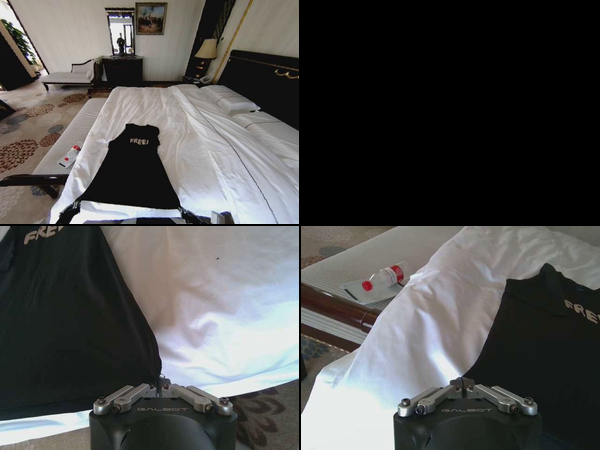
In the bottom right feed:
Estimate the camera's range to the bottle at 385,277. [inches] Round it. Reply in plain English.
The bottle at 385,277 sits 26 inches from the camera.
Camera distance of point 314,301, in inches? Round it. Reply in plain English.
Measured from the camera, point 314,301 is 15 inches away.
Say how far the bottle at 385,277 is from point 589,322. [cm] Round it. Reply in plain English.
The direct distance between the bottle at 385,277 and point 589,322 works out to 66 centimetres.
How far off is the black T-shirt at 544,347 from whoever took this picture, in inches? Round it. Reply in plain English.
Seen from the camera, the black T-shirt at 544,347 lies at a depth of 16 inches.
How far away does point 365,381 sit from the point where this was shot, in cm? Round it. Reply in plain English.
Relative to the camera, point 365,381 sits at a depth of 24 centimetres.
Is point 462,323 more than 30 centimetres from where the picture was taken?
Yes.
